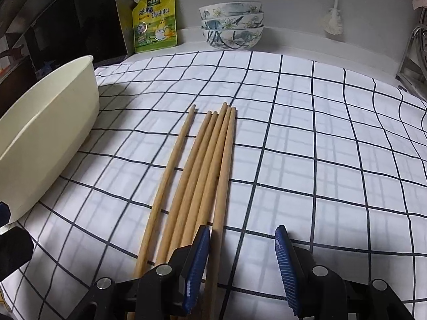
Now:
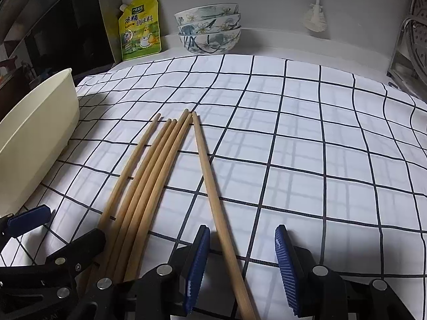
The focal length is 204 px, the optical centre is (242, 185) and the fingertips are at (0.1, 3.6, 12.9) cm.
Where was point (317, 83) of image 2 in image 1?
[341, 85]
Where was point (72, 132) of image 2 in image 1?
[94, 122]
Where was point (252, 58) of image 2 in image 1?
[280, 57]
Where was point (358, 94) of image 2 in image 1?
[378, 98]
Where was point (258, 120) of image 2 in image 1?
[296, 117]
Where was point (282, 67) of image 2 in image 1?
[309, 68]
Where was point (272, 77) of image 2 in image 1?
[300, 76]
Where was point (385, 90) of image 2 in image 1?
[401, 95]
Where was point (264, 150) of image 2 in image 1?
[309, 146]
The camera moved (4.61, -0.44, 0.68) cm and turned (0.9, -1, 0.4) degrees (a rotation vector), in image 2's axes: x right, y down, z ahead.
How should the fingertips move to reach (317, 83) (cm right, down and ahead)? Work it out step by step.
Match in image 1: (341, 85)
Lens distortion: too large to triangulate
Depth ~ 23.1 cm
Right of the camera ~ 9.9 cm
Down from the camera ~ -13.5 cm
Offset = (right, down, depth) - fingertips = (9.9, -13.5, 23.1) - (0.1, 3.6, 12.9) = (9.8, -17.1, 10.2) cm
Between the fingers? no
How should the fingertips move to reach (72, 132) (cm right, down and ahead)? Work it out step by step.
Match in image 1: (94, 122)
Lens distortion: too large to triangulate
Depth ~ 19.7 cm
Right of the camera ~ -23.1 cm
Down from the camera ~ -7.2 cm
Offset = (right, down, depth) - fingertips = (-23.1, -7.2, 19.7) - (0.1, 3.6, 12.9) = (-23.2, -10.8, 6.8) cm
Between the fingers? no
